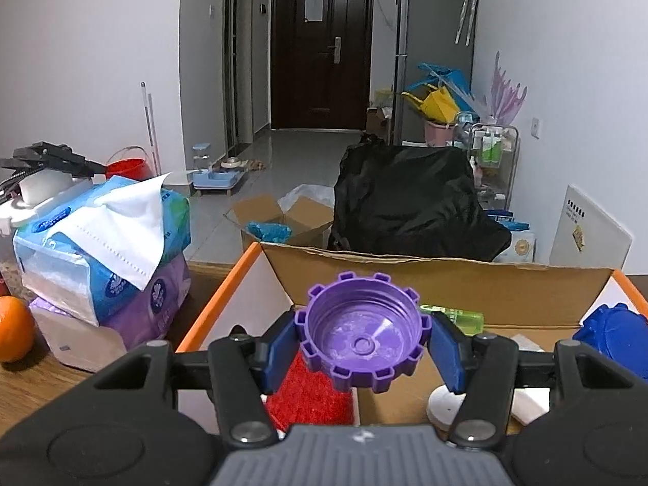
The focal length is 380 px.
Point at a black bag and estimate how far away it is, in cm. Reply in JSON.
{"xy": [413, 202], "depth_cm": 134.6}
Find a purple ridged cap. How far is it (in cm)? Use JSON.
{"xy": [364, 335], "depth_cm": 15.1}
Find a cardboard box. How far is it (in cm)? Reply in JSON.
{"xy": [469, 289], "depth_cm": 31.9}
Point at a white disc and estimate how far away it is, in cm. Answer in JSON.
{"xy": [444, 404], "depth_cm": 24.2}
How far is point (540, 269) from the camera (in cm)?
30.5
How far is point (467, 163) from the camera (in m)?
1.337
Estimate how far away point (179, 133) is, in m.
2.320
